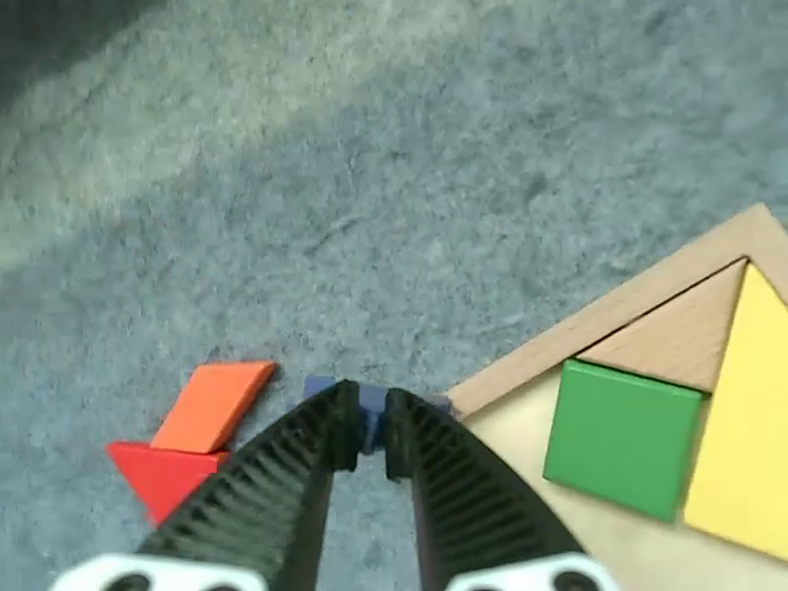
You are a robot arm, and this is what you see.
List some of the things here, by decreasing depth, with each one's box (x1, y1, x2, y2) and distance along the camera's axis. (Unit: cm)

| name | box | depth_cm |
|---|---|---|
| red triangle block | [107, 442, 229, 526] | 23.4 |
| wooden triangle block | [150, 361, 276, 453] | 22.2 |
| green square block | [543, 360, 702, 521] | 14.9 |
| wooden triangle block | [577, 260, 746, 393] | 14.3 |
| yellow triangle block | [683, 265, 788, 560] | 13.8 |

